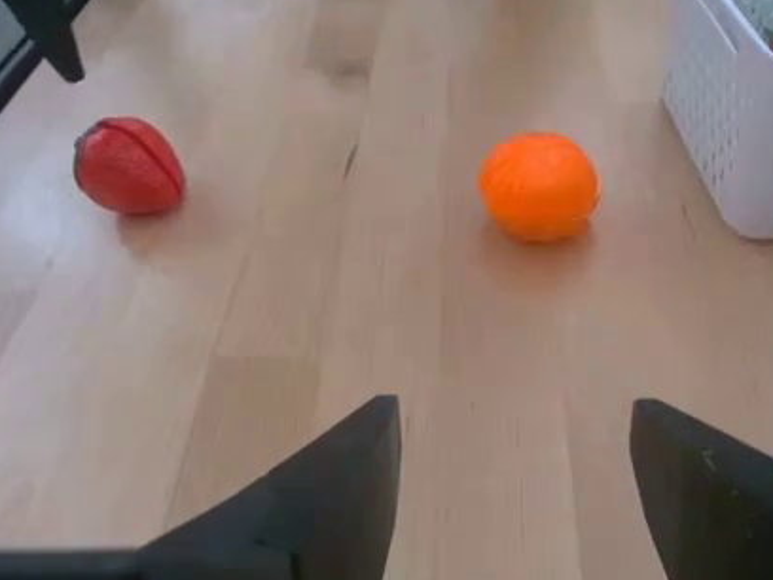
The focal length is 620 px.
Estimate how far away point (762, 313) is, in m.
0.25
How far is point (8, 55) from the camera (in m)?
0.42
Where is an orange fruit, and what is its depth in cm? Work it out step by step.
Location: (539, 184)
Edge pixels: (480, 187), (599, 187)
Span in the image = 599 - 480 = 119 px
Real span ≈ 5.2 cm
Distance = focal length · real span / span in the image = 620 · 5.2 / 119 = 27.1 cm
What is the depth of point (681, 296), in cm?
25.9
